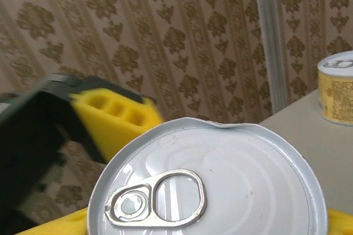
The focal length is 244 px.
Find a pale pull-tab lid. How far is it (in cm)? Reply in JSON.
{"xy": [208, 201], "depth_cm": 7.6}
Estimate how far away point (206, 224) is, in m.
0.07
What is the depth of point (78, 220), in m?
0.08
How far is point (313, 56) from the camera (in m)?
0.71
